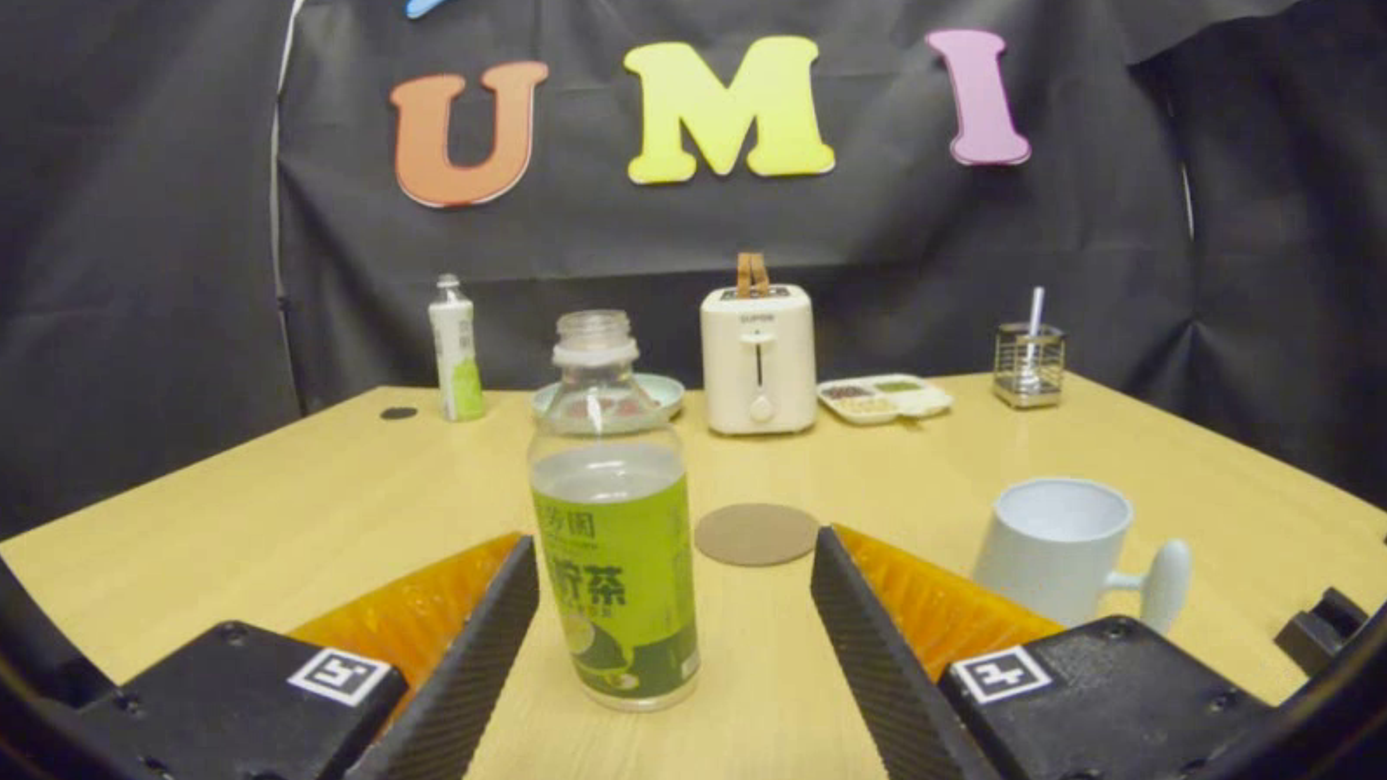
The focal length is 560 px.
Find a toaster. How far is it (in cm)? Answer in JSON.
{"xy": [756, 357], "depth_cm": 60.8}
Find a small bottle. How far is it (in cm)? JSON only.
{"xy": [455, 352], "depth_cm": 68.6}
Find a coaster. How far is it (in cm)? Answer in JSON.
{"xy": [756, 533], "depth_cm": 36.8}
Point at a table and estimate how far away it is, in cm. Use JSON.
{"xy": [335, 505], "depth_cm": 39.6}
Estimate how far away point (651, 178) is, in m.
0.924
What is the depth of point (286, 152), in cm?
85.6
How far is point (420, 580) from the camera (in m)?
0.106
